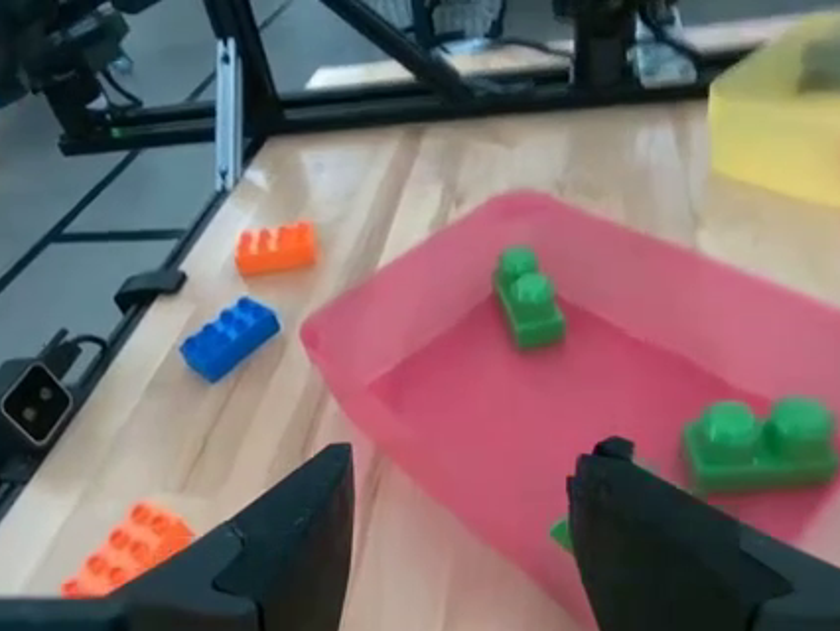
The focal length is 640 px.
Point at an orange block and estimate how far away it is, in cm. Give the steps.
Position in the image: (280, 249)
Endpoints: (237, 255), (315, 242)
Span in pixels = √((315 - 237)² + (255 - 242)²) = 79 px
True span ≈ 6.6 cm
Distance from the camera = focal length · true span / span in pixels = 640 · 6.6 / 79 = 53.5 cm
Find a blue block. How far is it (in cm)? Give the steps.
Position in the image: (237, 334)
Endpoints: (191, 368), (266, 308)
Span in pixels = √((266 - 191)² + (368 - 308)²) = 96 px
True span ≈ 6.7 cm
Distance from the camera = focal length · true span / span in pixels = 640 · 6.7 / 96 = 44.7 cm
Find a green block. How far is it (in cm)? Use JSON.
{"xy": [750, 454], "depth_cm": 29.3}
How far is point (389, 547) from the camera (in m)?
0.326
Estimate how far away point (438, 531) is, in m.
0.328
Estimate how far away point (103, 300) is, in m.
2.201
